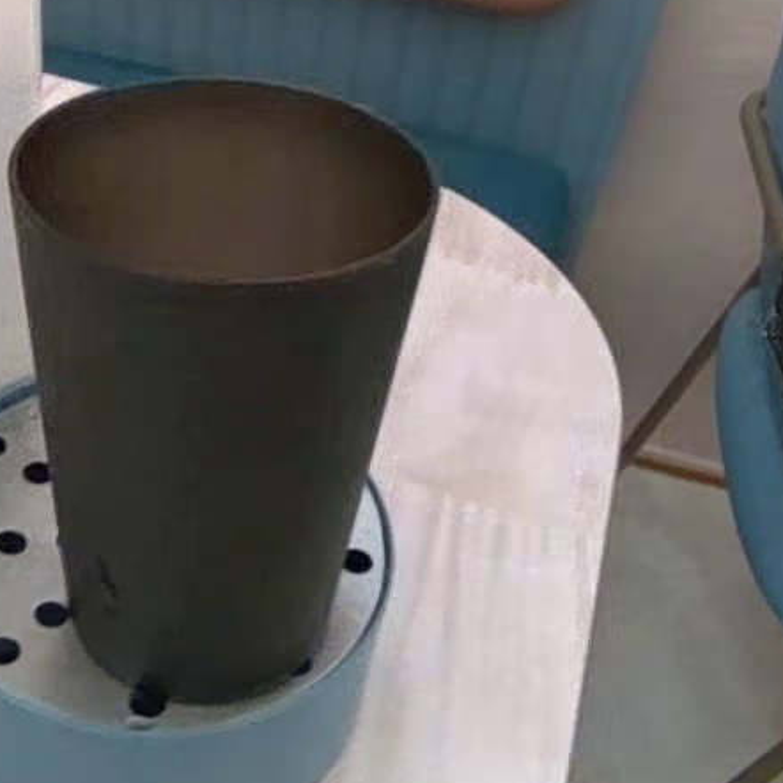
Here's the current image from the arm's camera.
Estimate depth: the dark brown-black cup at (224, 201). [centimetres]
26.2 centimetres

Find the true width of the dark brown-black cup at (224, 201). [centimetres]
7.1 centimetres

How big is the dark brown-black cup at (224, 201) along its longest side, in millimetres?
139 millimetres

